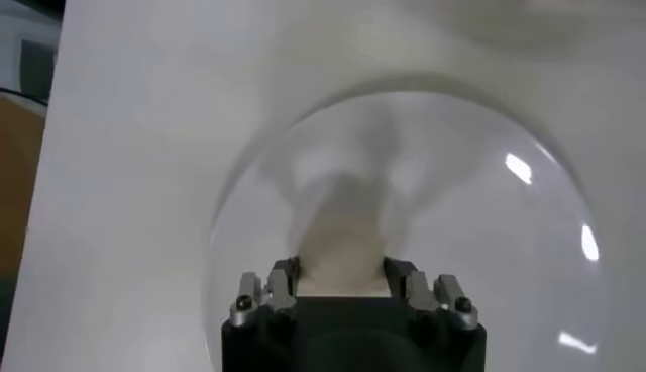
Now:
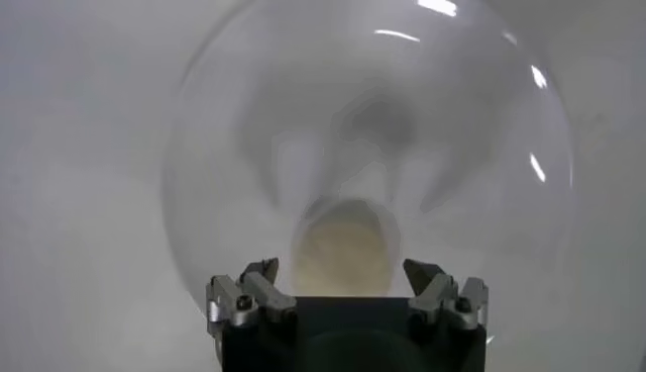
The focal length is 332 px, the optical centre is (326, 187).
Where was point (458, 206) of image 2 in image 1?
[492, 307]
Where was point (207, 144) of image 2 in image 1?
[247, 248]
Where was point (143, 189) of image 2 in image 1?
[183, 287]
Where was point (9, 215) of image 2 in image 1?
[54, 312]
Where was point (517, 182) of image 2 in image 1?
[550, 284]
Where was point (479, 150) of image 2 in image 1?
[512, 252]
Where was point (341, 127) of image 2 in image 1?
[377, 231]
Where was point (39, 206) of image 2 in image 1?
[83, 303]
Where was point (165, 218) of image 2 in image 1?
[203, 317]
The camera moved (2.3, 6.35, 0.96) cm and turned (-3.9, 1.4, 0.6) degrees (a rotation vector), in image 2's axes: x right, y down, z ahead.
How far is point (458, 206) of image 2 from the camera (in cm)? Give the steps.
Match in image 1: (492, 307)
Lens distortion: small
Without the rotation = (492, 307) rotated by (3.9, -1.4, -0.6) degrees = (480, 279)
Parallax in y = 279 - 206 = 73 px
Pixels from centre = 279 - 187 = 92 px
Depth = (focal length * move down - pixels from centre * move ahead) / parallax = (332 * 6.35 - 92 * 0.96) / 73 = (2108.2 - 88.32) / 73 = 2019.88 / 73 = 27.7 cm
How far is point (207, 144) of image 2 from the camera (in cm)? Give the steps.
Match in image 1: (247, 248)
Lens distortion: small
Without the rotation = (247, 248) rotated by (3.9, -1.4, -0.6) degrees = (240, 226)
Parallax in y = 226 - 144 = 82 px
Pixels from centre = 226 - 187 = 39 px
Depth = (focal length * move down - pixels from centre * move ahead) / parallax = (332 * 6.35 - 39 * 0.96) / 82 = (2108.2 - 37.44) / 82 = 2070.76 / 82 = 25.3 cm
